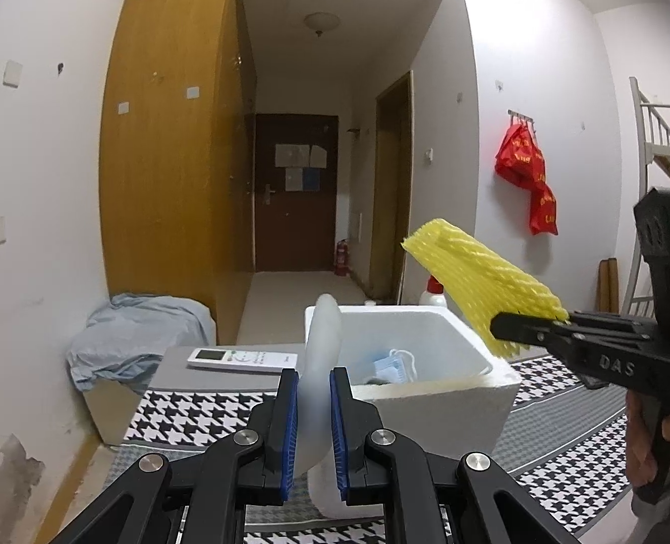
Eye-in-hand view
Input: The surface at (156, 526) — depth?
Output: About 4.2 centimetres.
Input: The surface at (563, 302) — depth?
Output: About 171.8 centimetres.
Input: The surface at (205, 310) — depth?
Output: About 135.3 centimetres.
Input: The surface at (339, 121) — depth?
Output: About 370.1 centimetres.
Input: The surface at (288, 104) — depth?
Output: About 354.1 centimetres.
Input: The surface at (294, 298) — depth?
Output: About 311.2 centimetres.
